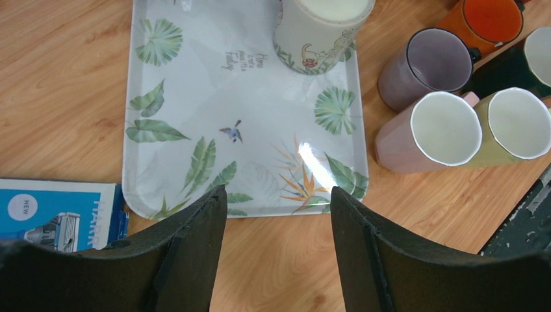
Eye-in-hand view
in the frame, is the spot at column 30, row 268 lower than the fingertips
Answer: Yes.
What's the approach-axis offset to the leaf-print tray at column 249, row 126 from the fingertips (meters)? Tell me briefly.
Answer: Around 0.189 meters forward.
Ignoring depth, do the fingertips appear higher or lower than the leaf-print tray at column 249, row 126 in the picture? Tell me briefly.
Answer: In the picture, the fingertips appear lower than the leaf-print tray at column 249, row 126.
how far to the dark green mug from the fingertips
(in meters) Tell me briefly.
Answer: Something like 0.369 meters.
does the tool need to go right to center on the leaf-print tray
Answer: no
